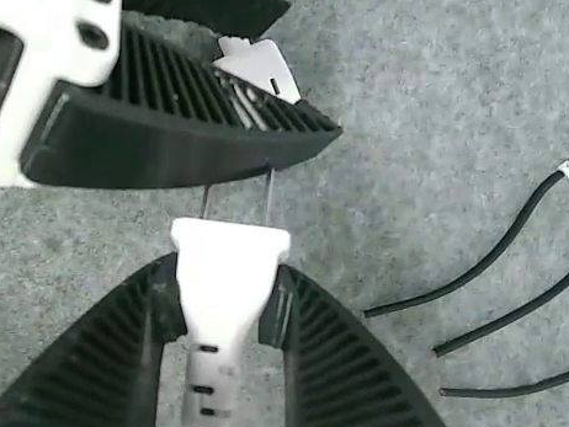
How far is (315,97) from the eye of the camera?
24.9cm

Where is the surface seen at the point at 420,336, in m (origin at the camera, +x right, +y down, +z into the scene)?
(0.069, 0.062, 0.289)

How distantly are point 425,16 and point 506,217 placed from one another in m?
0.110

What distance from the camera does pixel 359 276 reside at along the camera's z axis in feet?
0.894

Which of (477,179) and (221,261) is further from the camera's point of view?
(477,179)

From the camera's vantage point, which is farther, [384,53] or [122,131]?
[384,53]

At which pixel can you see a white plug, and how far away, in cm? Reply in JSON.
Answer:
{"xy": [223, 310], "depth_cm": 11.3}

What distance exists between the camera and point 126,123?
85mm

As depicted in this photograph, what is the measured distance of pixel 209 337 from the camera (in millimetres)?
114

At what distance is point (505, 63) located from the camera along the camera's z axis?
0.904 feet

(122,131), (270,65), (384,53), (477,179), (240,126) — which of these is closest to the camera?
(122,131)

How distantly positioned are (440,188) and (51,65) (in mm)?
229

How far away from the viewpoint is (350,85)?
9.96 inches

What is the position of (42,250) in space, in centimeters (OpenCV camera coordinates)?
(-10.0, 1.5, 22.8)

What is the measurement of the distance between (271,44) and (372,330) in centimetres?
14.7

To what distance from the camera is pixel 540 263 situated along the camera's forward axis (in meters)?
0.304

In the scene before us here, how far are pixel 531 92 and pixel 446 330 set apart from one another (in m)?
0.128

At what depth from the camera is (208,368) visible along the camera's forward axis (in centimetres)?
11.5
